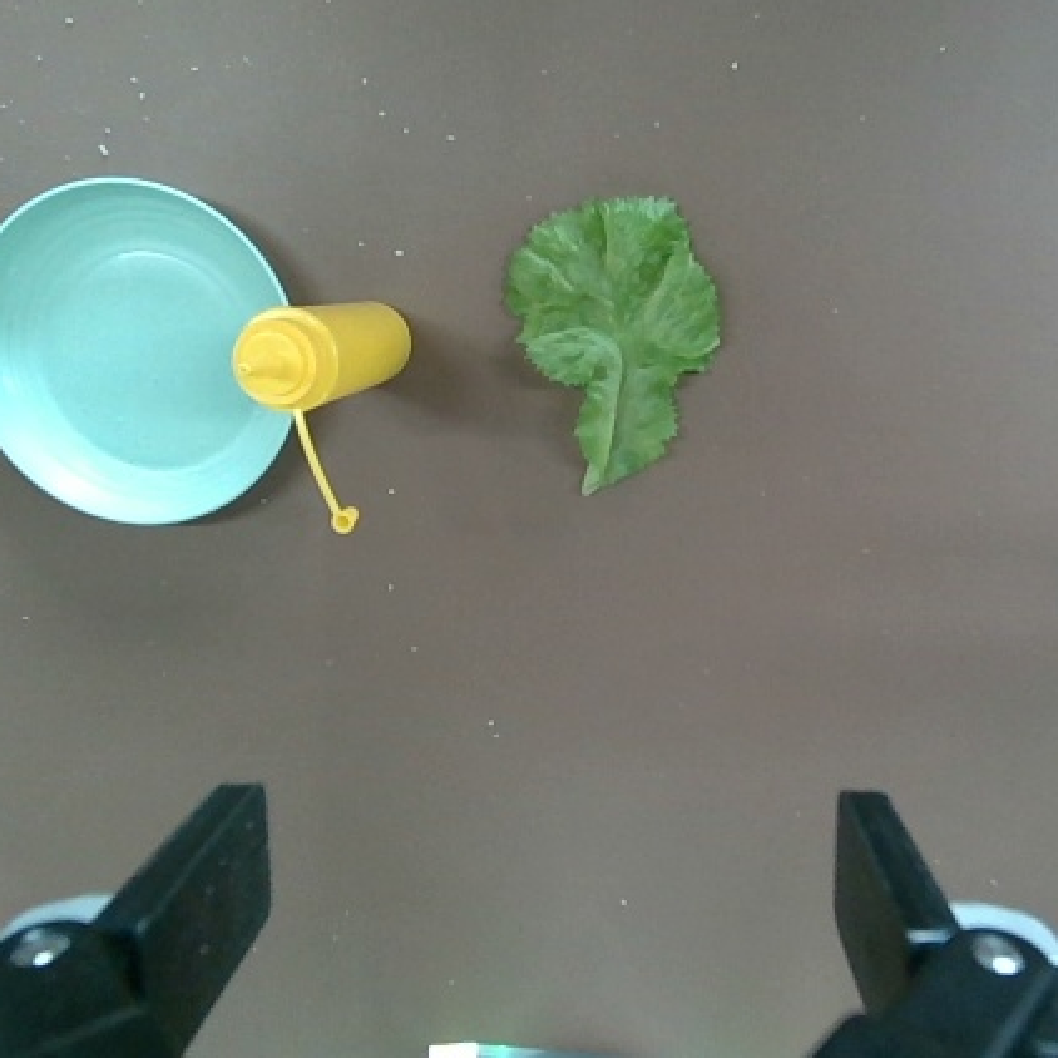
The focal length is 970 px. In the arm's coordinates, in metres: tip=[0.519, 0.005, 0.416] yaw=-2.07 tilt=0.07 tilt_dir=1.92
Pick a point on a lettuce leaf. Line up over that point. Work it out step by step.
Lettuce leaf: pixel (610, 294)
Where the gripper would land: (632, 444)
Offset right in the image: about -0.012 m
Offset up in the image: about 0.086 m
Image right, in the arm's axes = (cos(yaw), sin(yaw)) = (cos(-2.07), sin(-2.07)) = (-0.479, -0.878)
Image up, in the arm's axes = (-sin(yaw), cos(yaw)) = (0.878, -0.479)
Move = offset right * image right + offset up * image up = -0.012 * (-0.479, -0.878) + 0.086 * (0.878, -0.479) = (0.081, -0.031) m
New position = tip + move = (0.519, 0.005) + (0.081, -0.031) = (0.600, -0.026) m
Distance to move = sqrt(0.081^2 + (-0.031)^2) = 0.087 m
Already lined up (within 0.02 m)? 0.087 >= 0.02, so no
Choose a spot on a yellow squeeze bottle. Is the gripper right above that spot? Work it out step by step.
Yellow squeeze bottle: pixel (304, 357)
Where the gripper would land: (632, 444)
Offset right in the image: about -0.137 m
Offset up in the image: about 0.062 m
Image right, in the arm's axes = (cos(yaw), sin(yaw)) = (cos(-2.07), sin(-2.07)) = (-0.479, -0.878)
Image up, in the arm's axes = (-sin(yaw), cos(yaw)) = (0.878, -0.479)
Move = offset right * image right + offset up * image up = -0.137 * (-0.479, -0.878) + 0.062 * (0.878, -0.479) = (0.120, 0.091) m
New position = tip + move = (0.519, 0.005) + (0.120, 0.091) = (0.639, 0.096) m
Distance to move = sqrt(0.120^2 + 0.091^2) = 0.151 m
Lined up (within 0.02 m)? 0.151 >= 0.02, so no
